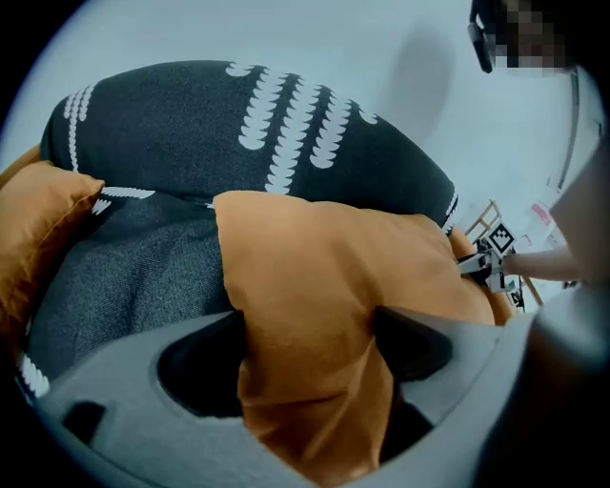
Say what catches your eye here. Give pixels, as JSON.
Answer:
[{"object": "orange cushion", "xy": [324, 267]}, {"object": "pale wall", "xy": [287, 39]}]

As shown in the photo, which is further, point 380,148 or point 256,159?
point 380,148

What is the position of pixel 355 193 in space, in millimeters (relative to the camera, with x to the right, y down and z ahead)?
(102, -105, 300)

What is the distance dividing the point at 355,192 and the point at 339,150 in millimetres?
95

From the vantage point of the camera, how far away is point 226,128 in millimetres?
188

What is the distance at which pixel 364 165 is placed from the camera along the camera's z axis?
0.886 ft

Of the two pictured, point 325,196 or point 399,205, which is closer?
point 325,196

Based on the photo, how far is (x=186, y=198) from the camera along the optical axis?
0.780 feet

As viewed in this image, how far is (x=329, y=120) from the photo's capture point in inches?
8.44

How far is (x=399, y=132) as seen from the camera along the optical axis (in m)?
0.266

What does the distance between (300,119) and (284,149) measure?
0.060m

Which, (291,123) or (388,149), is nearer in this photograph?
(291,123)

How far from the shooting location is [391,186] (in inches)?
12.05

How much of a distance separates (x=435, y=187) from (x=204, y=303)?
1.902 feet

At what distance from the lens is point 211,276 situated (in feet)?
0.467

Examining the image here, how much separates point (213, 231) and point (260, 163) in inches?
5.63

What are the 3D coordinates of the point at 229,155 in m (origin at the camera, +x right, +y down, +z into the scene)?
(-0.139, -0.152, 0.213)

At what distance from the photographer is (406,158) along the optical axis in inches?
10.99
